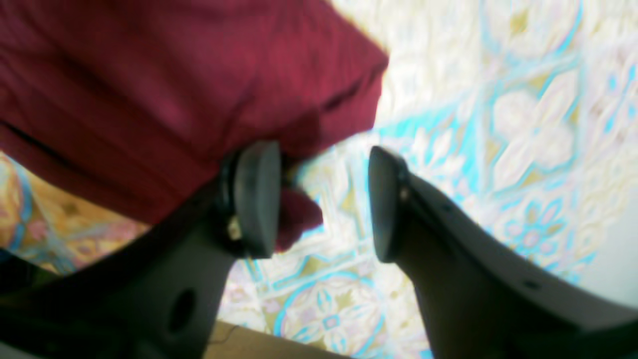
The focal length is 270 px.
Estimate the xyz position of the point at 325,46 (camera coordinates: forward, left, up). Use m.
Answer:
(0.155, -0.004, 0.076)

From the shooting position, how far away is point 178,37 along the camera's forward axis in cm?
14.2

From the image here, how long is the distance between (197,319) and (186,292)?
0.01 meters

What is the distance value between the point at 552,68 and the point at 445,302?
0.20m

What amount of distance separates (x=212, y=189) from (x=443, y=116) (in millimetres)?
155

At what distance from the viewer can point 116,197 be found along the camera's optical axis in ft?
0.52

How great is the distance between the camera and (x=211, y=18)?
14.2 centimetres

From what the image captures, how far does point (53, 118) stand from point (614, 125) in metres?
0.38

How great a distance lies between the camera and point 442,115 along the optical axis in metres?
0.18

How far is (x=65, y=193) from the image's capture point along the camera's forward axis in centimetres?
15.6

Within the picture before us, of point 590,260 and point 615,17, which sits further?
point 590,260

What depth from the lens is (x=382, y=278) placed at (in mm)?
213

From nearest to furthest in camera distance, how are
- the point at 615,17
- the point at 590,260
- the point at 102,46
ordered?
the point at 102,46 < the point at 615,17 < the point at 590,260

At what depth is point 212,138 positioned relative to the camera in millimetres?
161

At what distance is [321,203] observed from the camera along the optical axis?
184 millimetres

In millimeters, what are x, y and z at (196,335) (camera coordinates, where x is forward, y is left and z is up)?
(72, 33, -42)

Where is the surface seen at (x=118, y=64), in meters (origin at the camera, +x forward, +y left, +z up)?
(0.141, 0.104, 0.060)

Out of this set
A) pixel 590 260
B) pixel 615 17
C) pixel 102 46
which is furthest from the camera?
pixel 590 260

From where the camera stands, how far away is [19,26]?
12.8cm

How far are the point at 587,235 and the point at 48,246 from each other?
0.41 m

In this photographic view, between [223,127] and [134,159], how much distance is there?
5.3cm

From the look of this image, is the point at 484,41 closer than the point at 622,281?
Yes
